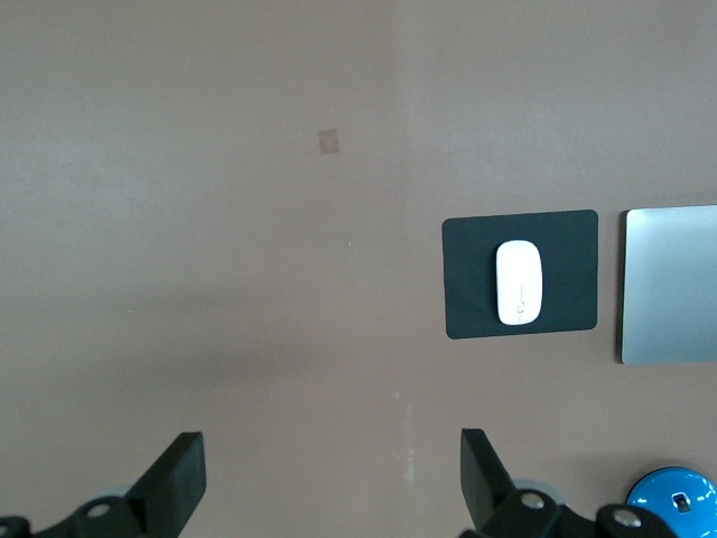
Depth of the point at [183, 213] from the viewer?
55.8 cm
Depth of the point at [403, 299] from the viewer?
58.0 cm
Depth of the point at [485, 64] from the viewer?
53.8 cm
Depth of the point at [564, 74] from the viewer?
54.1 cm
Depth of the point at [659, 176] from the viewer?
56.2 cm
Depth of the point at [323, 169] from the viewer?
55.3 cm
